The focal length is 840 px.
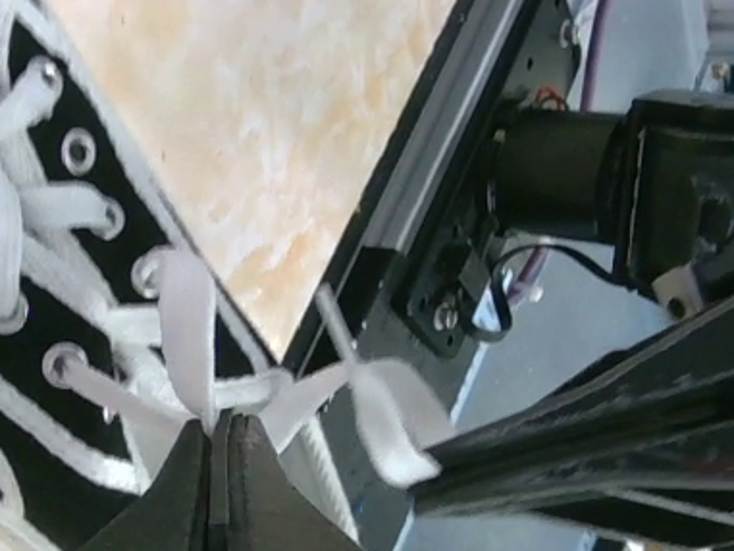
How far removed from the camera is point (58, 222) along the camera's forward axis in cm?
15.7

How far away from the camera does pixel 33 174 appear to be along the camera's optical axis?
154mm

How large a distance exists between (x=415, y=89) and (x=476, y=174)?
59mm

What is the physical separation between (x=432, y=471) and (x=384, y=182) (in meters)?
0.220

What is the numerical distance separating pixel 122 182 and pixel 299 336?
0.182m

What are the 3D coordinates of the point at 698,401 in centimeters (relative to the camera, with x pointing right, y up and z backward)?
(6.4, -2.5, -17.6)

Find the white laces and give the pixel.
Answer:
(176, 330)

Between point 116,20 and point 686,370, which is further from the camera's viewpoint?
point 116,20

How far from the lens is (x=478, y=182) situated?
426 mm

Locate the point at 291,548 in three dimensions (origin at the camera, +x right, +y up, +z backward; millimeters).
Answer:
(-8, -29, -87)

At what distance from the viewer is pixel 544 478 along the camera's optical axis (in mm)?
177

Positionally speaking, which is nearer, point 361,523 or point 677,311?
point 677,311

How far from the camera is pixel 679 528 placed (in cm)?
20.9

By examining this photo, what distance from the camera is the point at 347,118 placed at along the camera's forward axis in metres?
0.344

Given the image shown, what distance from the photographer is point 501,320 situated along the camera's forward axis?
0.451 meters

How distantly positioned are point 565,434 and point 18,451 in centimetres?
11.3

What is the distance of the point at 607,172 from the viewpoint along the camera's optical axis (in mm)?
395

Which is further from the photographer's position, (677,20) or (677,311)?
(677,20)
